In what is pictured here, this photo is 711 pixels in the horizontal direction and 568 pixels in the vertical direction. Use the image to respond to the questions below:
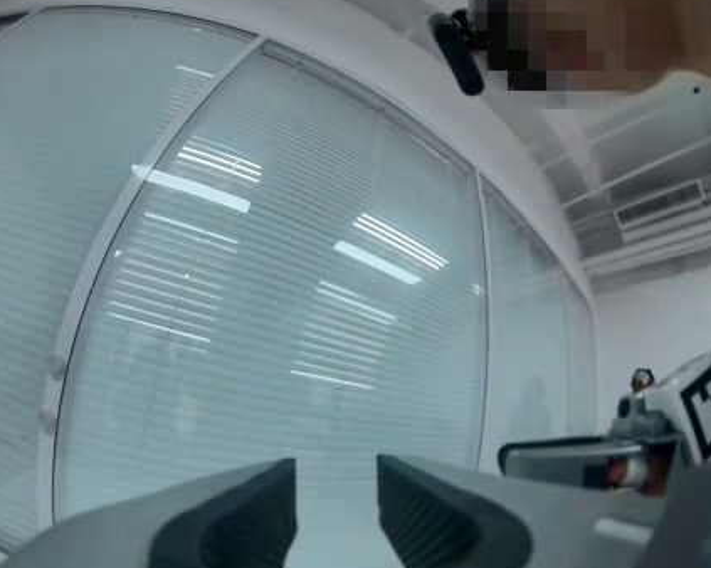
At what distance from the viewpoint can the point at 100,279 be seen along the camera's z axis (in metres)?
0.34

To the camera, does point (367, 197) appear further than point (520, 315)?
No

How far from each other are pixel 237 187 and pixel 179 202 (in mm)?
146

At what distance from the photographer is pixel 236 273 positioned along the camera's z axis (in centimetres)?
50.0

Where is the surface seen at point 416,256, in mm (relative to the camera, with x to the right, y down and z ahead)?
(201, -95, 857)

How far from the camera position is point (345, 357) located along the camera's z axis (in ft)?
1.93

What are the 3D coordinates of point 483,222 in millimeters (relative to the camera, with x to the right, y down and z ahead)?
(640, -322, 1252)

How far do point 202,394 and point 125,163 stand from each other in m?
0.55

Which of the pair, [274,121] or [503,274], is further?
[503,274]

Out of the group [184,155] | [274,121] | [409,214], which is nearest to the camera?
[184,155]

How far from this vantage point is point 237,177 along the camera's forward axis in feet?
1.92

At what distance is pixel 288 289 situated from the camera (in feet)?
1.83

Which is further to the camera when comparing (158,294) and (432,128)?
(432,128)

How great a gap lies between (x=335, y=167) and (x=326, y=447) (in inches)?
31.19

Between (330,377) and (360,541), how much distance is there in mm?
458

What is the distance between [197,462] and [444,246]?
40.00 inches

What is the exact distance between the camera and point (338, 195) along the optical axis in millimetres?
750

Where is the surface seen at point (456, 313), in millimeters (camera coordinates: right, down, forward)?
(366, 98, 900)

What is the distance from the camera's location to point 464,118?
1.69 metres

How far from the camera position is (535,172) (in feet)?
7.91

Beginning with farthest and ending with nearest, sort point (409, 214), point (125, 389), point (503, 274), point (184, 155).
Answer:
point (503, 274)
point (409, 214)
point (184, 155)
point (125, 389)

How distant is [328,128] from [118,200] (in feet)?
2.27

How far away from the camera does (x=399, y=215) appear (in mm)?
880
